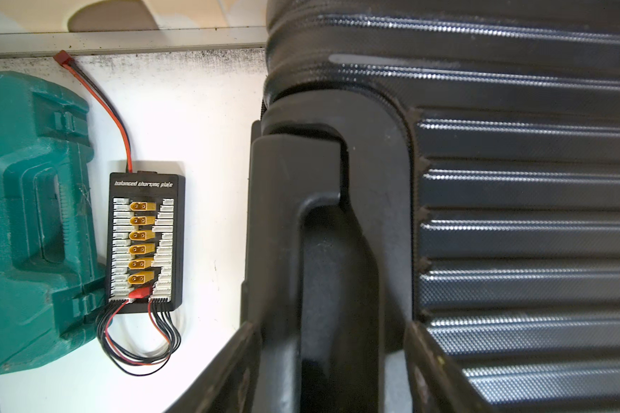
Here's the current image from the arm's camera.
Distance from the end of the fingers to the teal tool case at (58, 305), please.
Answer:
27.0 cm
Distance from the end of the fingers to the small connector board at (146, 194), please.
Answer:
26.1 cm
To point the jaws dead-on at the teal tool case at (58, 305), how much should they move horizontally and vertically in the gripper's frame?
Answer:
left: 24.2 cm, down: 8.5 cm
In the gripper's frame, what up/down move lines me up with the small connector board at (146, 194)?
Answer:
down: 2.3 cm
